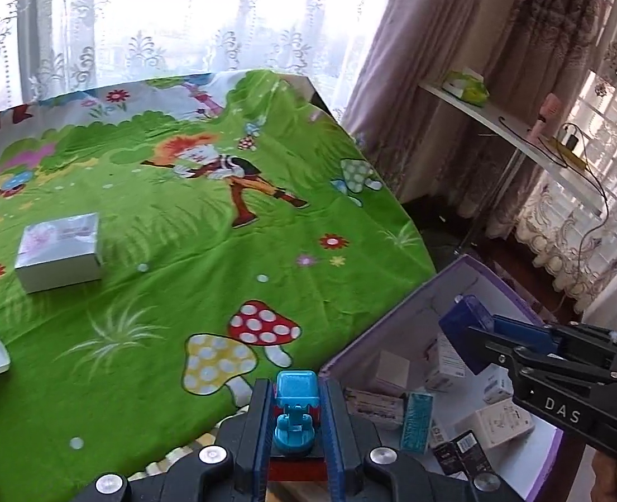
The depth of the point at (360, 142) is 1.07 m.
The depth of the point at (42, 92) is 0.47 m.
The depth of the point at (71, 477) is 0.16 m.
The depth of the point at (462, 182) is 1.61 m.
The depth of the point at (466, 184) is 1.60 m.
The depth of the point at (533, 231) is 1.50 m.
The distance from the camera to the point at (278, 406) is 0.11 m.
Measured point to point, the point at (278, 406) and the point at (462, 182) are 1.75 m apart.
